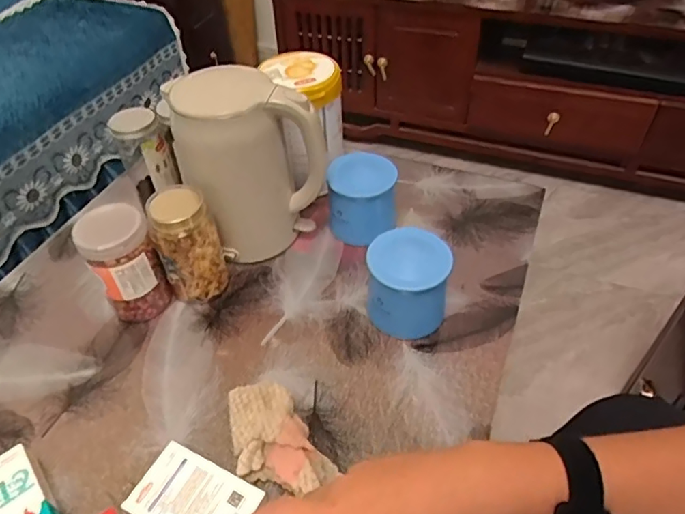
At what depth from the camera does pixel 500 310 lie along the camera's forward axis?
692 millimetres

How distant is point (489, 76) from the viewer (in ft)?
4.696

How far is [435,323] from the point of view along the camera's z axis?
66.3cm

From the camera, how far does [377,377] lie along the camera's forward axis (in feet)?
2.059

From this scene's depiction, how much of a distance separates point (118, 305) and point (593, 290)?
3.690ft

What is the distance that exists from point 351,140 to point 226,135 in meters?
1.105

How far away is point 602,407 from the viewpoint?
46.8 cm

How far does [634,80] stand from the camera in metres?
1.352

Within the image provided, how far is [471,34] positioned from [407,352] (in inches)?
39.98

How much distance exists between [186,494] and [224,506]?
0.041 m

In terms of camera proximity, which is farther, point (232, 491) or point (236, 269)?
point (236, 269)

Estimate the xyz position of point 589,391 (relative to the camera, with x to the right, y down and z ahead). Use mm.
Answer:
(540, 294, 1149)

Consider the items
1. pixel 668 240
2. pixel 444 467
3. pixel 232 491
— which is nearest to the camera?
pixel 444 467

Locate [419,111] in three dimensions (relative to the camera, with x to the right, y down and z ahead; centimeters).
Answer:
(22.8, -42.8, 153.4)

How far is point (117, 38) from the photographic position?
1.462m

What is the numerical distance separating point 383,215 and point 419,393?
0.854 ft

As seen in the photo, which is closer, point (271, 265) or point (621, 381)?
point (271, 265)

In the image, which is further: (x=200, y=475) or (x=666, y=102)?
(x=666, y=102)

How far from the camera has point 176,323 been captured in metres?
0.690

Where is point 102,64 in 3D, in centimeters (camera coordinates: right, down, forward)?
(-64.9, -52.1, 140.5)

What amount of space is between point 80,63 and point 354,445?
1.270m

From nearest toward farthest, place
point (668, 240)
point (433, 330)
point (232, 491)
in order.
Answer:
point (232, 491) < point (433, 330) < point (668, 240)

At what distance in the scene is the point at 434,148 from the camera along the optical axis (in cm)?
166.4
